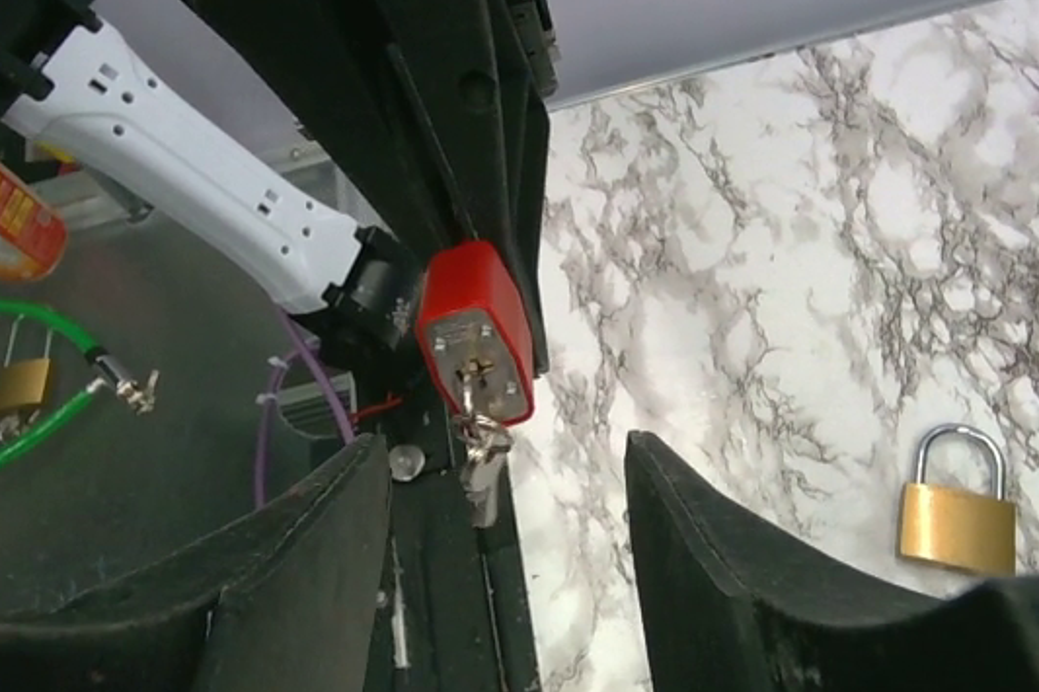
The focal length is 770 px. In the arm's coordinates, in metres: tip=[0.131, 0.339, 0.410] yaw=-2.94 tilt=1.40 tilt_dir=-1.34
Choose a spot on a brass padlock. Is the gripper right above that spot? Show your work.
Brass padlock: at (954, 527)
Where the gripper would land: (629, 683)
Offset right in the image ≈ 0.213 m
Offset up in the image ≈ 0.084 m
Image right, in the arm's axes = (cos(yaw), sin(yaw)) = (cos(-2.94), sin(-2.94)) = (-0.980, -0.200)
Image up, in the arm's axes = (-sin(yaw), cos(yaw)) = (0.200, -0.980)
Move = offset right × image right + offset up × image up = 0.213 × (-0.980, -0.200) + 0.084 × (0.200, -0.980) = (-0.192, -0.125) m
Goal = tip + move = (0.131, 0.339) + (-0.192, -0.125) = (-0.061, 0.214) m
Length of the move = √((-0.192)² + (-0.125)²) = 0.229 m
Lined up (within 0.02 m)? 0.229 ≥ 0.02, so no
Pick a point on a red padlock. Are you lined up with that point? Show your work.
Red padlock: at (474, 332)
Where the gripper would land: (629, 683)
Offset right in the image ≈ -0.007 m
Offset up in the image ≈ 0.025 m
Image right, in the arm's axes = (cos(yaw), sin(yaw)) = (cos(-2.94), sin(-2.94)) = (-0.980, -0.200)
Image up, in the arm's axes = (-sin(yaw), cos(yaw)) = (0.200, -0.980)
Move = offset right × image right + offset up × image up = -0.007 × (-0.980, -0.200) + 0.025 × (0.200, -0.980) = (0.012, -0.023) m
Goal = tip + move = (0.131, 0.339) + (0.012, -0.023) = (0.143, 0.316) m
Length of the move = √(0.012² + (-0.023)²) = 0.026 m
Lined up (within 0.02 m)? 0.026 ≥ 0.02, so no
